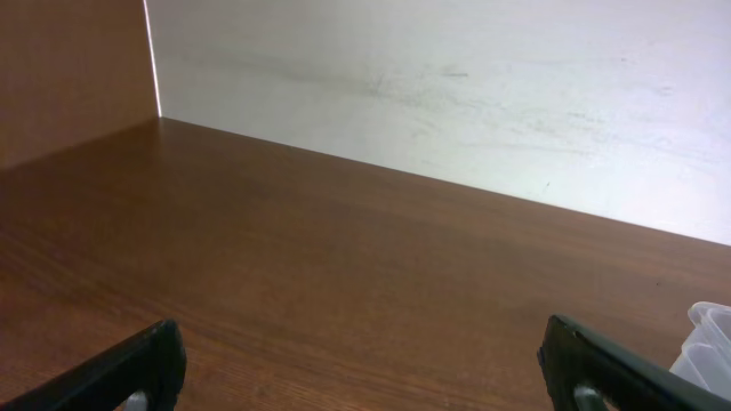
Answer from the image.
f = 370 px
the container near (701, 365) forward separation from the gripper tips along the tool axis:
9.9 cm
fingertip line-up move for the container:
21.9 cm right / 12.7 cm down
